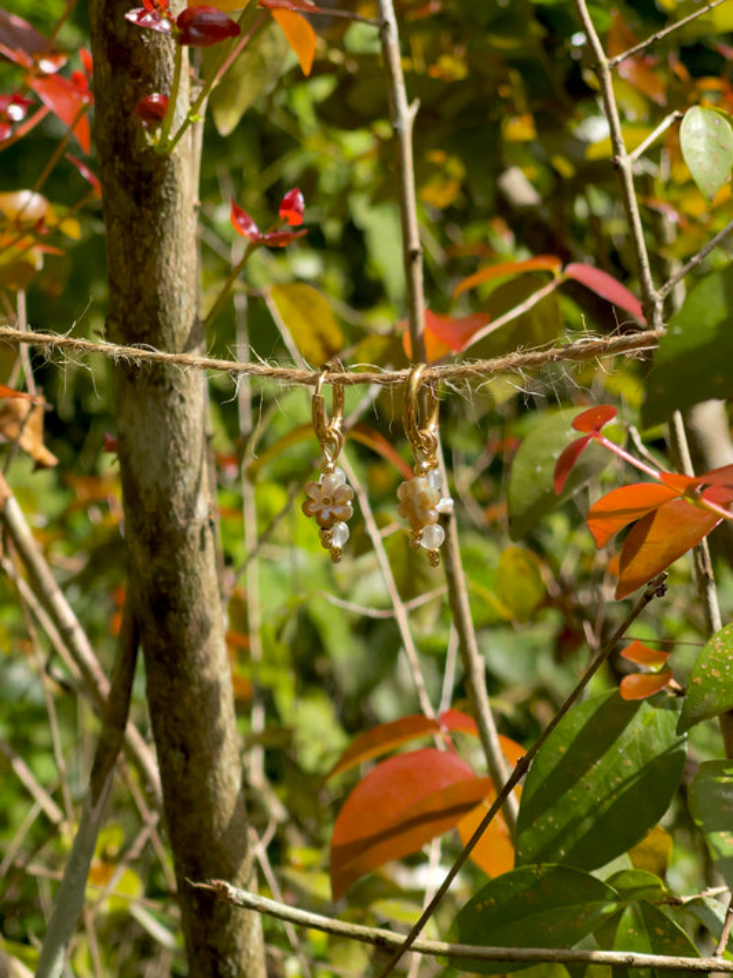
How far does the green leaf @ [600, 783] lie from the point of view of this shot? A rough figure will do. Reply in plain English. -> Its depth is about 24 centimetres.
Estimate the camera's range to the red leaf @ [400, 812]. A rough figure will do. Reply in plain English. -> Approximately 28 centimetres.
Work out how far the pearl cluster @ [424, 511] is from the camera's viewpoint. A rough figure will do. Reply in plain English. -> About 22 centimetres from the camera.
